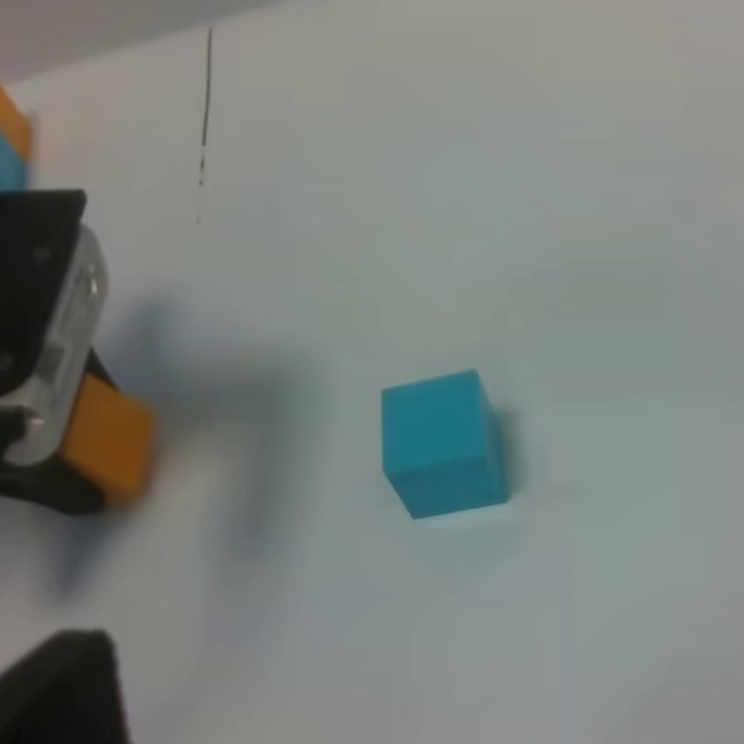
Would a block dropped immediately to the image-left of the cyan-blue block at (444,462) crowd the space between the cyan-blue block at (444,462) and the orange block at (108,444)?
Yes
Putting the orange block at (108,444) and the cyan-blue block at (444,462) in a lunchbox without changing their sideways order in the image, on which side does the orange block at (108,444) end up: left or right?
Left
